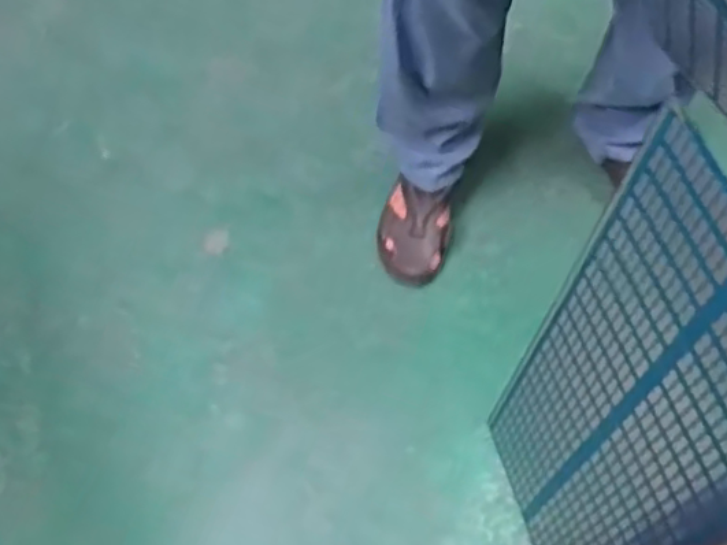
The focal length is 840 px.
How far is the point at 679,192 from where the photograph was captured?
555 mm

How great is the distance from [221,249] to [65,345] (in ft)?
0.78

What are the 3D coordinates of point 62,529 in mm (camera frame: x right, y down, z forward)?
(-362, 310, 1080)

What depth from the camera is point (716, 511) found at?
23.82 inches

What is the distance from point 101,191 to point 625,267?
85.5 cm

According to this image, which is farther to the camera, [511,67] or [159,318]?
[511,67]

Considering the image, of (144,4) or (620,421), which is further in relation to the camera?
(144,4)

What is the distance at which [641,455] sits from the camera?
27.16 inches

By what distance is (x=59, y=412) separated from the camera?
1123 mm

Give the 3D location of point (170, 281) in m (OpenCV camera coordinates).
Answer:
(-0.269, 0.012, 1.223)

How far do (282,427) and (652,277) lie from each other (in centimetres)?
59.3

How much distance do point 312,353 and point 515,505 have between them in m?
0.32

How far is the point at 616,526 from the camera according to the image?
76.8 centimetres

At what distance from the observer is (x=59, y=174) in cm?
125.9

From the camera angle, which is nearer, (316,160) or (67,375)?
(67,375)

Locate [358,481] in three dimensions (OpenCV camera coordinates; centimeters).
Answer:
(-0.5, 25.1, 103.2)

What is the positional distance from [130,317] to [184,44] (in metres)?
0.48

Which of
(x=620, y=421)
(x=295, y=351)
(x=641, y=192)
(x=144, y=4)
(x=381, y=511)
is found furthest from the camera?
(x=144, y=4)

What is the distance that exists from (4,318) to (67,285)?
87 mm

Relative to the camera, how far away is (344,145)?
124.9 cm

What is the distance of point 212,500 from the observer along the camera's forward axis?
106.2cm

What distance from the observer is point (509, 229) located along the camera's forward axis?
3.769 feet

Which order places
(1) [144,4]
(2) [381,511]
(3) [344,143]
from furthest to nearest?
1. (1) [144,4]
2. (3) [344,143]
3. (2) [381,511]
